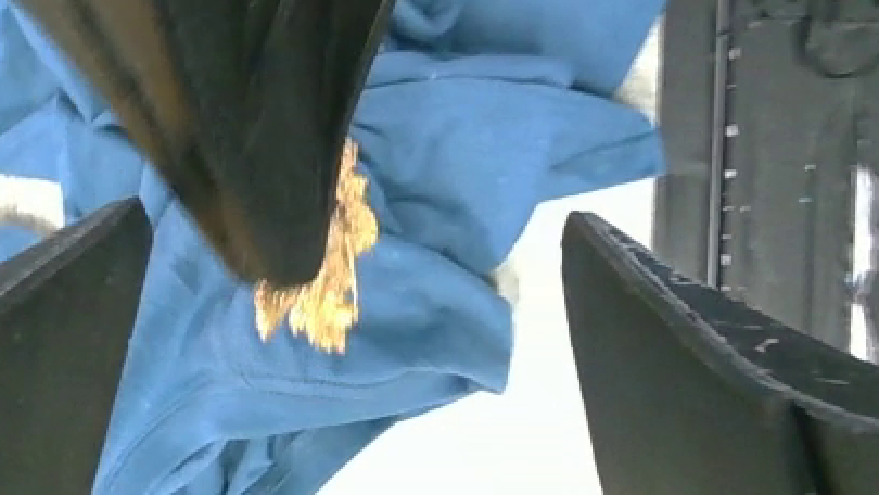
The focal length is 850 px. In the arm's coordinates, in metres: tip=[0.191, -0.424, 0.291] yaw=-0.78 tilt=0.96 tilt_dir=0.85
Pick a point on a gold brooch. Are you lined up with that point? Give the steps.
Gold brooch: pixel (317, 307)
Spot straight below the gripper: (362, 225)
Offset right in the image ≈ -0.009 m
Offset up in the image ≈ -0.016 m
Image right, in the arm's axes = (cos(yaw), sin(yaw)) = (cos(-0.78), sin(-0.78)) = (0.711, -0.703)
Image up, in the arm's axes = (-sin(yaw), cos(yaw)) = (0.703, 0.711)
Move = offset right × image right + offset up × image up = -0.009 × (0.711, -0.703) + (-0.016) × (0.703, 0.711) = (-0.018, -0.005) m
Target = tip + move = (0.191, -0.424) + (-0.018, -0.005) = (0.173, -0.429) m
Length of the move = √((-0.018)² + (-0.005)²) = 0.019 m
Lined up (within 0.02 m)? 0.019 < 0.02, so yes
